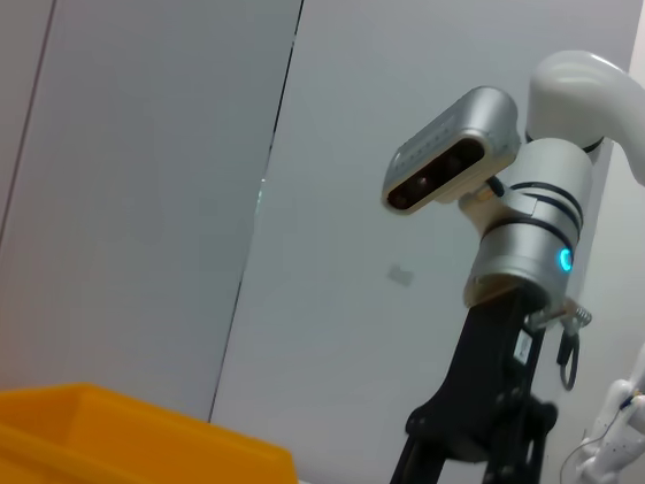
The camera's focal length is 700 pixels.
> Depth comparison between the spot at [6, 433] and the spot at [204, 97]: which is farther? Reply in plain English.
Probably the spot at [204, 97].
> Is the spot at [182, 22] more remote from the camera than the spot at [220, 317]?
nope
> Hey, which is nearer the camera, the spot at [448, 52] or the spot at [7, 97]? Reply in plain English.
The spot at [7, 97] is closer.
> Camera-to-spot at [154, 109] range (m)? Reply in plain English.
The depth is 0.65m.
> how far away is the spot at [448, 52] from the spot at [6, 433]
Measure in m. Reply in plain English.
Straight line: 0.65m.
